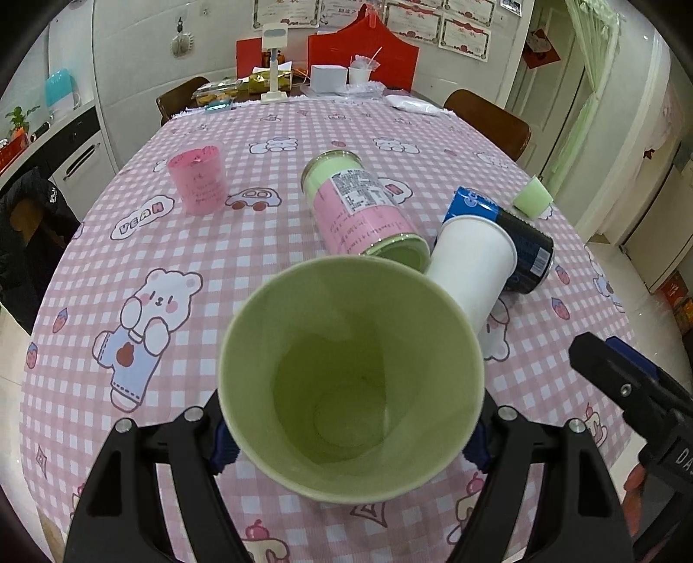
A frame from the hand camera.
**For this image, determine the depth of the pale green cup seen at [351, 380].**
approx. 0.153m

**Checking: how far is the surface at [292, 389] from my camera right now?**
approx. 0.122m

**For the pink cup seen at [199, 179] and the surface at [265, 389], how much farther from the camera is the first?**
approx. 0.125m

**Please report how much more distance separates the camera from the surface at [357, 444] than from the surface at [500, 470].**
approx. 0.094m

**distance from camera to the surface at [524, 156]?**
approx. 1.691m

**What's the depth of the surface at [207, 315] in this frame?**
approx. 0.190m

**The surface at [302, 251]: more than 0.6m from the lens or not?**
no

